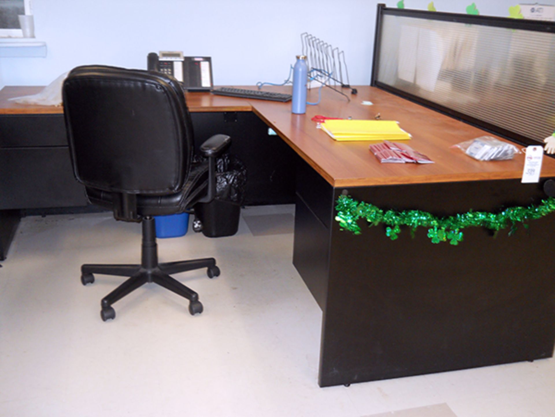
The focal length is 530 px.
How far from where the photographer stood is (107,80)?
73.8 inches

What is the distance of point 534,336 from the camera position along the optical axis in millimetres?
2053

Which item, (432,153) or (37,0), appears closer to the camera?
(432,153)

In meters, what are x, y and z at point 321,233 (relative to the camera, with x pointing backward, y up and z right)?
(-2.08, -0.10, 0.17)

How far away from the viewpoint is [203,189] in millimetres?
2301

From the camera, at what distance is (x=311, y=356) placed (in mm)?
2072

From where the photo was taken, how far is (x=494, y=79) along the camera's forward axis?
2297 millimetres

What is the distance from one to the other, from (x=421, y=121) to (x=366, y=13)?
1.37 meters

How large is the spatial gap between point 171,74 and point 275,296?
1484 mm

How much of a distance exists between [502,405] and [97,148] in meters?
1.75

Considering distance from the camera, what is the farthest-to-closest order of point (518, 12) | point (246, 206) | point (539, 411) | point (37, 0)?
point (246, 206)
point (37, 0)
point (518, 12)
point (539, 411)

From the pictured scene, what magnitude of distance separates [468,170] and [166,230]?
6.05 feet

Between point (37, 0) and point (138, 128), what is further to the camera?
point (37, 0)

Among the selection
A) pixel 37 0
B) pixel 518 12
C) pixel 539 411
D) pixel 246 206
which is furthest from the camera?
pixel 246 206

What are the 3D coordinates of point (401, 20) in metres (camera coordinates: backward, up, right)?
(-3.11, 1.11, 0.73)

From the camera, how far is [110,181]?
6.83ft

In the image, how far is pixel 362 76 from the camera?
3.63m

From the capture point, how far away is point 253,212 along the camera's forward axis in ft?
11.5

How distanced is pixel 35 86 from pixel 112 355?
191 cm

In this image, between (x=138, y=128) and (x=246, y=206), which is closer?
(x=138, y=128)

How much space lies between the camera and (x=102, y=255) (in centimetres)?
282

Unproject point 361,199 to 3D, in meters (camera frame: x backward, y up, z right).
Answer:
(-1.68, 0.03, 0.27)

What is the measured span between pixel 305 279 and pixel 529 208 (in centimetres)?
100
